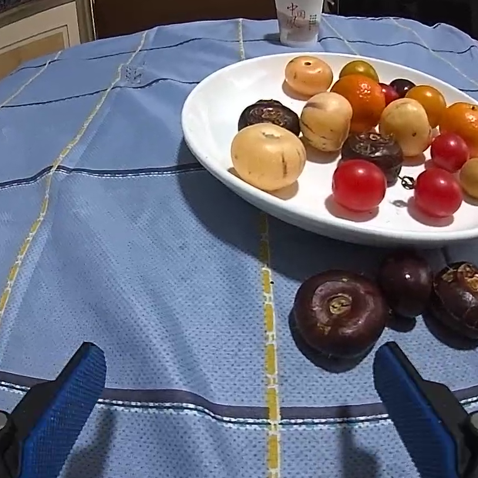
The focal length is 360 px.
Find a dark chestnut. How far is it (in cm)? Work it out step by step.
Pixel: (339, 309)
Edges: (293, 305), (386, 323)
Size in the image = √((386 − 293)² + (323 − 305)²) = 95 px
Physical size ≈ 4.1 cm
Distance from the camera = focal length × physical size ÷ size in the image = 360 × 4.1 ÷ 95 = 15.5 cm
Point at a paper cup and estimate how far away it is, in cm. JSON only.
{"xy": [297, 4], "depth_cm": 38.7}
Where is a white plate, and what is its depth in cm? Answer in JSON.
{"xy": [212, 108], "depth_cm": 25.4}
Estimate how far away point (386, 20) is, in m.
0.55
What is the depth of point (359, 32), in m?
0.50
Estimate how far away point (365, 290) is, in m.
0.15
